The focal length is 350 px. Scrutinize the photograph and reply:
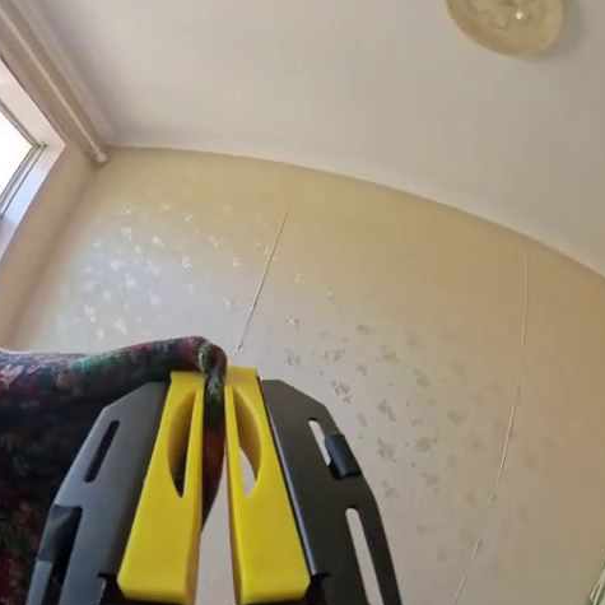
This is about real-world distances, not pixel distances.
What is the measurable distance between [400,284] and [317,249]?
0.422 m

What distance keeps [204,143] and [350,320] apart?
1387 mm

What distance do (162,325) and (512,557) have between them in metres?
1.950

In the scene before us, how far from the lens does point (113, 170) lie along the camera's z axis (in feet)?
6.776

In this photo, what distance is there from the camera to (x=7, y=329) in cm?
158.3

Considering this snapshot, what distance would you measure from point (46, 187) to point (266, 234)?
53.41 inches

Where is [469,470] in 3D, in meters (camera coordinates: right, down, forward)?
(0.740, 0.656, 1.336)

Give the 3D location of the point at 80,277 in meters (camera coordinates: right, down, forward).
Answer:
(-1.226, -0.190, 1.748)

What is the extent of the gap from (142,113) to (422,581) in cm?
281.6

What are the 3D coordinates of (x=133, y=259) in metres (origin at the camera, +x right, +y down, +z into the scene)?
(-0.895, -0.262, 1.774)

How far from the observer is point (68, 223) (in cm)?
191.5

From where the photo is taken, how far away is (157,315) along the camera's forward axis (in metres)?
1.638

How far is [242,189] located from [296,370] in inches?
41.02

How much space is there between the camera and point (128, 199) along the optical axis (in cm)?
194.9

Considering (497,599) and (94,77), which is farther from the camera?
(94,77)

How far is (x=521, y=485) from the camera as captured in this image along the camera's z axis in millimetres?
1302

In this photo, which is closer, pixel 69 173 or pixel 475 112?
pixel 475 112

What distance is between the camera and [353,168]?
6.206ft

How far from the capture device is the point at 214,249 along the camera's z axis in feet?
5.818

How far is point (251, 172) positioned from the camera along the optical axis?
196.8 centimetres
